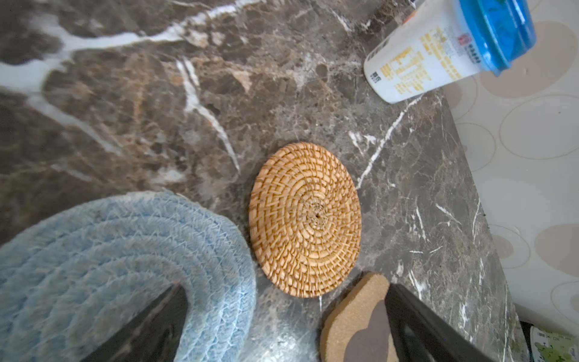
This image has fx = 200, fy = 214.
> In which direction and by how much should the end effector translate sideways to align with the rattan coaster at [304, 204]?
0.013 m right
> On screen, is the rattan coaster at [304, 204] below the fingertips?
No
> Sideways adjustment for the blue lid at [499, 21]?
0.156 m right
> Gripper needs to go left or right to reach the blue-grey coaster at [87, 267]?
Left
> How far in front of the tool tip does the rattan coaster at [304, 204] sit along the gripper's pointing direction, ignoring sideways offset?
0.064 m
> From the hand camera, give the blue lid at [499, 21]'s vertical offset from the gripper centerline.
0.119 m up
